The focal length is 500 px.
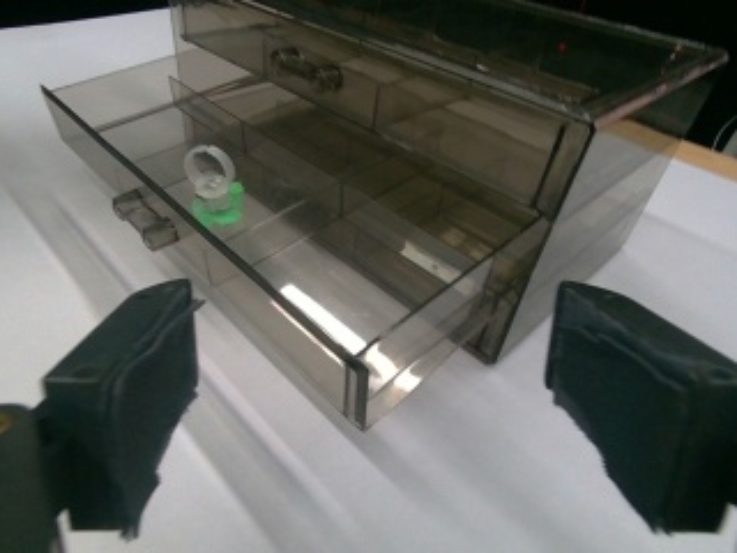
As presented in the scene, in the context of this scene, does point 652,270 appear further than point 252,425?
Yes

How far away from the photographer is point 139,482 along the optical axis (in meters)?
0.068

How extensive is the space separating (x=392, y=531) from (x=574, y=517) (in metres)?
0.058

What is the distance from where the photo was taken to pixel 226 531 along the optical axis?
0.474ft

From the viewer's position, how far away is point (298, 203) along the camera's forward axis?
25.4 centimetres

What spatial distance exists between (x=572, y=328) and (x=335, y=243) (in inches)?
6.59

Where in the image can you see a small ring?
(213,183)

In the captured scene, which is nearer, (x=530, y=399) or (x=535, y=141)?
(x=535, y=141)

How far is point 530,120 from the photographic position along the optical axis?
0.155m

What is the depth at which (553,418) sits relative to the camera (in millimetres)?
190

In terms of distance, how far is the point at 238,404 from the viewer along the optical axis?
0.585ft

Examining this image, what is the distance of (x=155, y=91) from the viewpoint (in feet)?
0.891

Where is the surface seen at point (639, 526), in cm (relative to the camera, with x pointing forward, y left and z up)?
(16.2, -8.4, -7.8)

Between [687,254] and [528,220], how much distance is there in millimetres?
168

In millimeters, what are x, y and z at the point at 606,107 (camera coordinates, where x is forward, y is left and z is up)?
(151, -69, 49)

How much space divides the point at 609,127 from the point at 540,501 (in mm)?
117

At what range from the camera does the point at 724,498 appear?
70mm

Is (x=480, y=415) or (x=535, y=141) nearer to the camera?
(x=535, y=141)

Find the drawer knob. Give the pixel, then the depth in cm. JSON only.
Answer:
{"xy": [143, 217], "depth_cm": 18.3}
